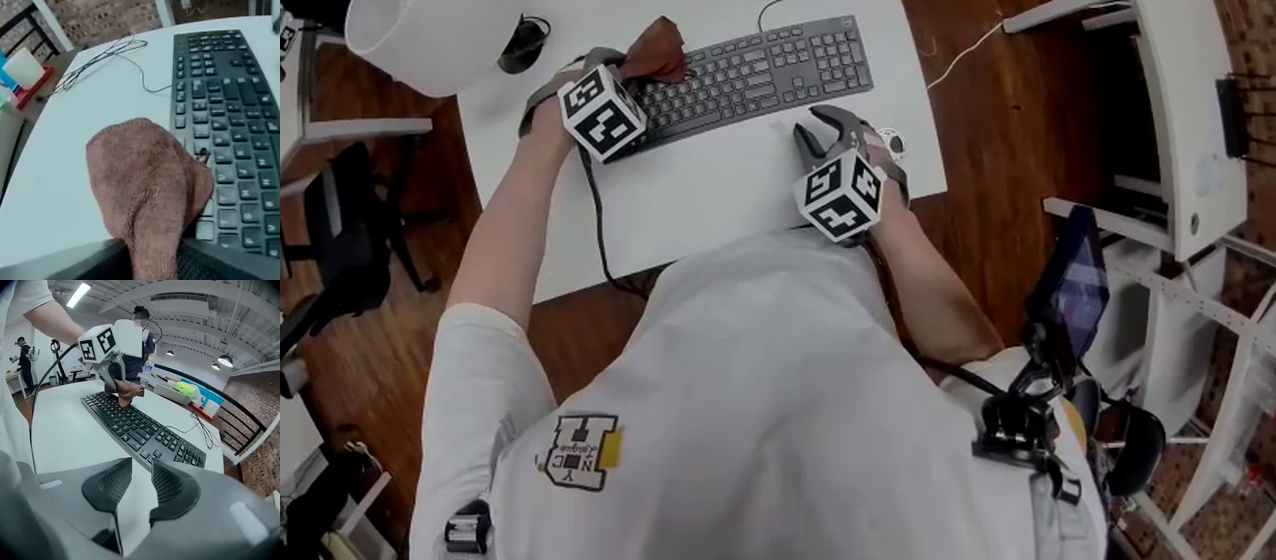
Query: Which of these two is further from the camera: the brown cloth at pixel 147,188, the spot at 90,21?
Result: spot at 90,21
Query: Which is at a greater distance from the camera, the spot at 182,202 or the spot at 7,34?
Result: spot at 7,34
Query: How far does the camera sit from the spot at 49,219? Answer in cm. Just the number.
Result: 20.1
Query: Which lies at the greater depth: the spot at 146,210 or the spot at 233,264?
Result: spot at 146,210
Query: From this vantage point, how far off is the spot at 239,271? Answer in cm. Just the number.
Result: 4.8
Query: need distance the spot at 146,210 to the spot at 233,264
Answer in cm. Just the number.
Result: 5.1
